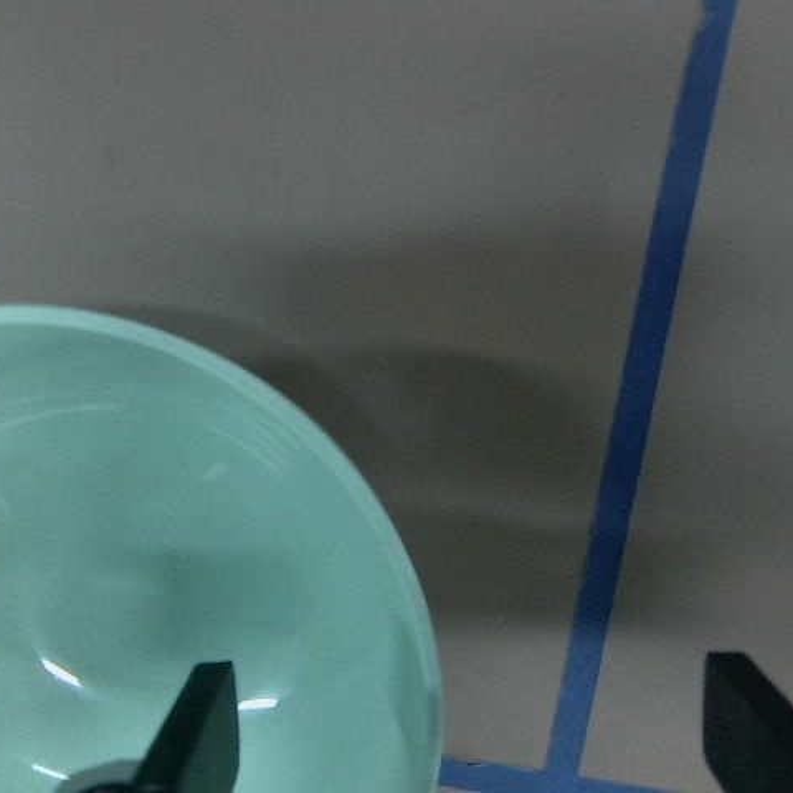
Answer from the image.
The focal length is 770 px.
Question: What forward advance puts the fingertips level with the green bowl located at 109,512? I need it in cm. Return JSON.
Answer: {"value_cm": 3.9}

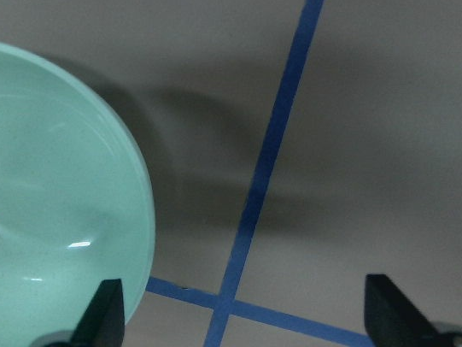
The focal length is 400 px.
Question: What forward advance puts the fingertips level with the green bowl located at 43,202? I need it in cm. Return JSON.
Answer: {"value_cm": 6.1}

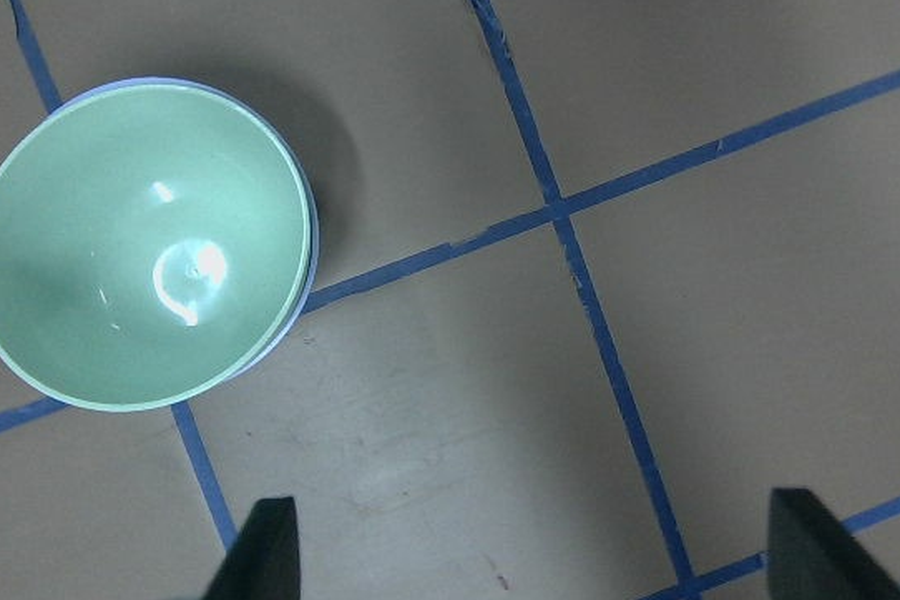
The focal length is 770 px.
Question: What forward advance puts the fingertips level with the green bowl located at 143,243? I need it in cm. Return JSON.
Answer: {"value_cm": 26.1}

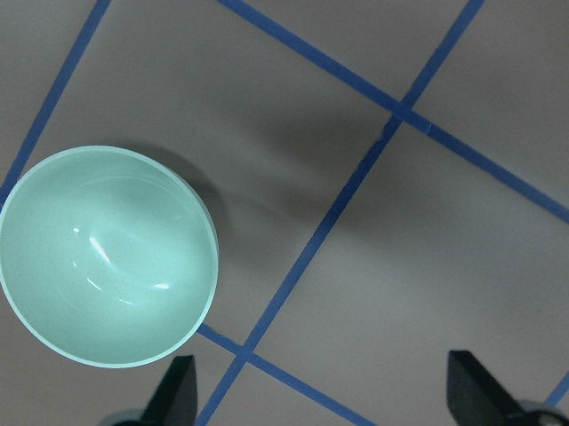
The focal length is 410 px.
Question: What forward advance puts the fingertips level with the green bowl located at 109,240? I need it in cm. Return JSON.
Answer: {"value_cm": 16.5}

